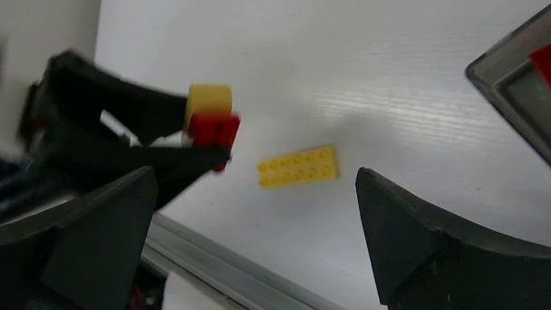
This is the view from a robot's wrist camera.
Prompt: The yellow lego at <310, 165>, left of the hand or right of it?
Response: right

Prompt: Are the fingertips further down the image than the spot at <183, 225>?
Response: no

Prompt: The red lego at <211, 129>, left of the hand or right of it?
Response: left

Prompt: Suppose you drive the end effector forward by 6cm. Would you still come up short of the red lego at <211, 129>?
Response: yes

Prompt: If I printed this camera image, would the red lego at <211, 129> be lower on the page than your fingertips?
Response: no

